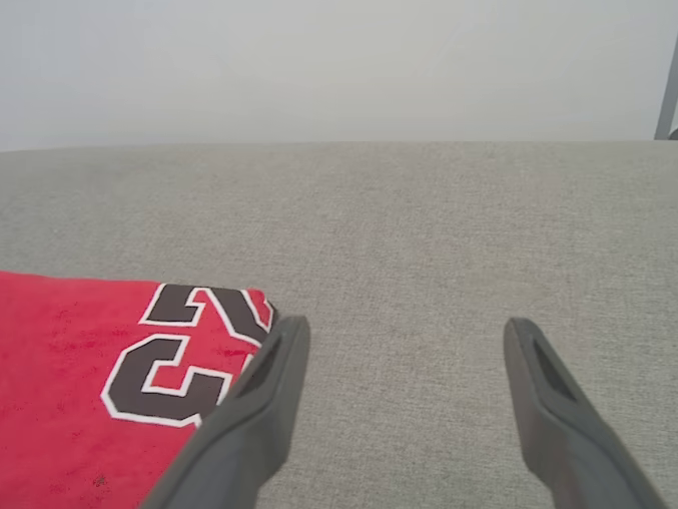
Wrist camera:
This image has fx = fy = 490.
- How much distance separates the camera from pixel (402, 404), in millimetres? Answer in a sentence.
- From where the picture was taken, pixel (402, 404) is about 234 mm away.
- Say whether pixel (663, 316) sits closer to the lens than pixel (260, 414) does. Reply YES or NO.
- NO.
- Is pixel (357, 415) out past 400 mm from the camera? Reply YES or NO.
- NO.
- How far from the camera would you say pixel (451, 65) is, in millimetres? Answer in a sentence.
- From the viewpoint of this photo, pixel (451, 65) is 611 mm away.
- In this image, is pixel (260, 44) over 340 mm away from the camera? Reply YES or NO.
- YES.
